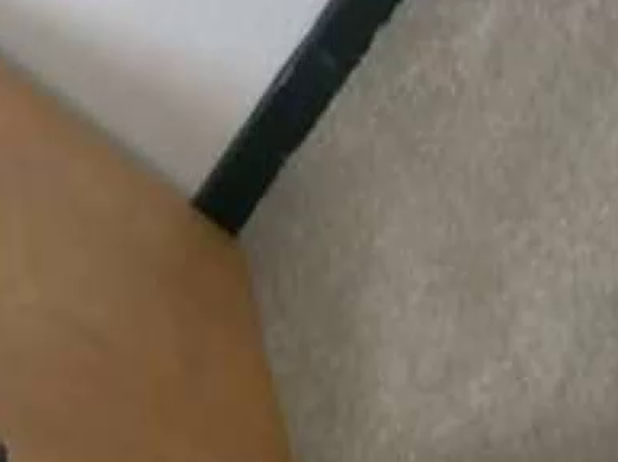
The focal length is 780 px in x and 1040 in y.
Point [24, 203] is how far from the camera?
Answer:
0.530 m
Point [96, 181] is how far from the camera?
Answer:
0.623 m
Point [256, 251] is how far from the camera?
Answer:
0.734 m
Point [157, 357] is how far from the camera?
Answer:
0.549 m
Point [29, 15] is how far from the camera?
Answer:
0.610 m
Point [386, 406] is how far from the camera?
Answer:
0.575 m
